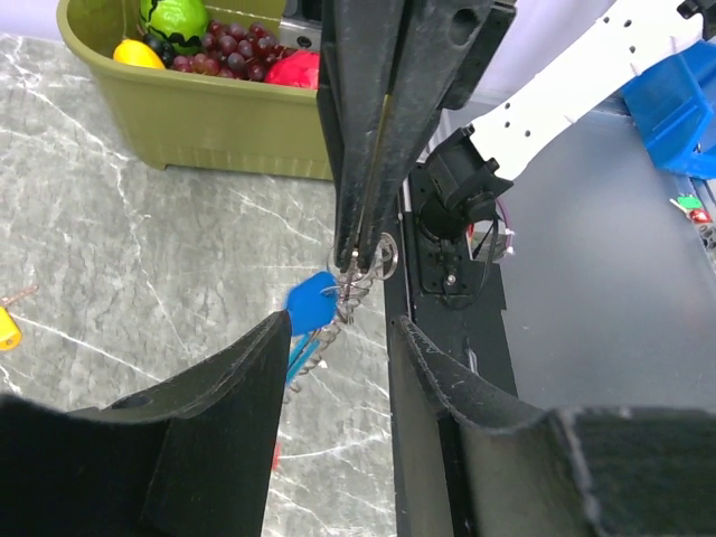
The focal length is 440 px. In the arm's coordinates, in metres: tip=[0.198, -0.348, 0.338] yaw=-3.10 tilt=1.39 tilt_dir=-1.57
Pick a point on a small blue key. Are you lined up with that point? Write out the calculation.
Small blue key: at (311, 301)
Spot straight below the gripper: (286, 446)
Error right in the picture: about -0.009 m, ignoring height (the point only appears right of the landing spot because of the viewpoint)
Error up in the picture: about 0.011 m
Picture right, in the arm's axes = (cos(yaw), sin(yaw)) = (cos(-3.10), sin(-3.10)) = (-0.999, -0.042)
Picture up, in the arm's axes = (-sin(yaw), cos(yaw)) = (0.042, -0.999)
Move = error right * picture right + error up * picture up = -0.009 * (-0.999, -0.042) + 0.011 * (0.042, -0.999) = (0.009, -0.011) m
New position = tip + move = (0.198, -0.348) + (0.009, -0.011) = (0.207, -0.359) m
Distance to move = sqrt(0.009^2 + (-0.011)^2) = 0.014 m
Lined up (within 0.02 m)? 0.014 < 0.02, so yes
